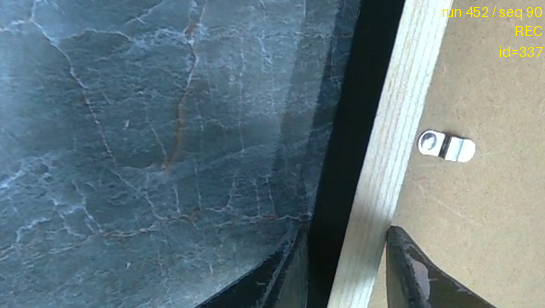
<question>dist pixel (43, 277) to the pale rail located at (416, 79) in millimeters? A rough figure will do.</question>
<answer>Around 109 mm.</answer>
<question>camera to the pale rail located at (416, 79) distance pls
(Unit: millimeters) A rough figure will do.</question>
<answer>Around 126 mm.</answer>
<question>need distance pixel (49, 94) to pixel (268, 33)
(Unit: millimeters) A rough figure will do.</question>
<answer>Around 53 mm.</answer>
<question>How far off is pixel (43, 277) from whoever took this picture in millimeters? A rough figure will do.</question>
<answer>Around 128 mm.</answer>
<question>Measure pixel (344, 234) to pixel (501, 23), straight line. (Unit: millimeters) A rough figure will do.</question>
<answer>Around 81 mm.</answer>
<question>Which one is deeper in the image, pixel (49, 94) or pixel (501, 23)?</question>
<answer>Pixel (501, 23).</answer>
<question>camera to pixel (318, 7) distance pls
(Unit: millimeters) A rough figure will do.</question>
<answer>Around 129 mm.</answer>
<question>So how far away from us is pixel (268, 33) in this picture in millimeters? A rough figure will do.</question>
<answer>Around 127 mm.</answer>
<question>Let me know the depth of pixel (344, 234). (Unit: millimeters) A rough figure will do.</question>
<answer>Around 134 mm.</answer>
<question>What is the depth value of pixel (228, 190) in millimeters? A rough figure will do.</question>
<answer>Around 138 mm.</answer>
